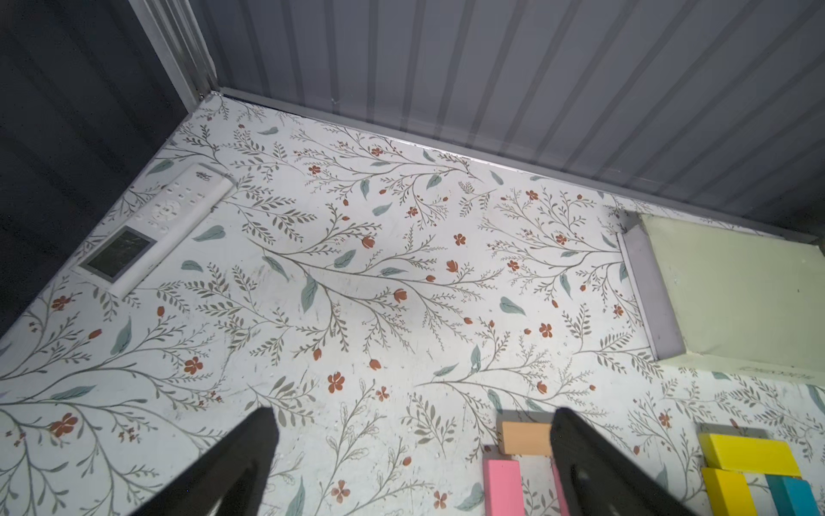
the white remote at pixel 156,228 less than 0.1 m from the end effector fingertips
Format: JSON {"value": false}
